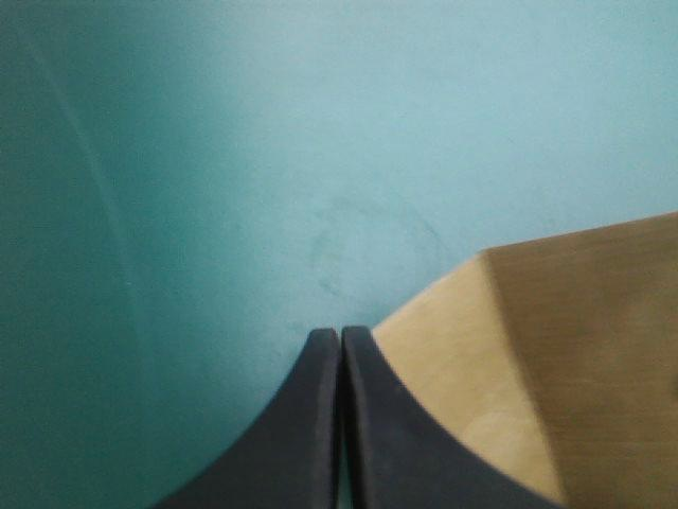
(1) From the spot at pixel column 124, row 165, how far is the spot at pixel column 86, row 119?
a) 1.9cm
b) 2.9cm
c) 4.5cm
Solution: c
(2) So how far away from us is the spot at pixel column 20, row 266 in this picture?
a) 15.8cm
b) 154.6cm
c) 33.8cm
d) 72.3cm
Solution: c
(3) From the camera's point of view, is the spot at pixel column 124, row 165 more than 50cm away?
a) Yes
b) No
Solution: b
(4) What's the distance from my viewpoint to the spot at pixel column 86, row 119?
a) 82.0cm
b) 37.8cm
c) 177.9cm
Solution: b
